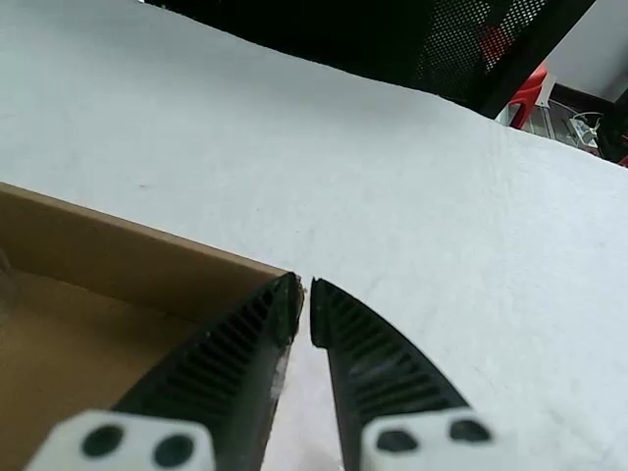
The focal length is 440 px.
<question>Checking: how far is point (518, 341) from point (547, 91)? [inches] Roughly is fine. Number only.</question>
<answer>68</answer>
<question>how far away is point (185, 41) from point (544, 321)
[inches] Roughly is fine. Number only.</question>
<answer>12</answer>
<question>Point (518, 341): less than 5 inches from camera? Answer yes or no.</question>
<answer>No.</answer>
<question>Point (185, 41) vs point (327, 439), which is nearer the lens?</question>
<answer>point (327, 439)</answer>
<question>In this picture, how far from the camera is point (112, 369)? [inches] Roughly is fine. Number only.</question>
<answer>7</answer>
<question>Point (112, 369) and point (327, 439): distance? [inches] Roughly is fine. Number only.</question>
<answer>4</answer>
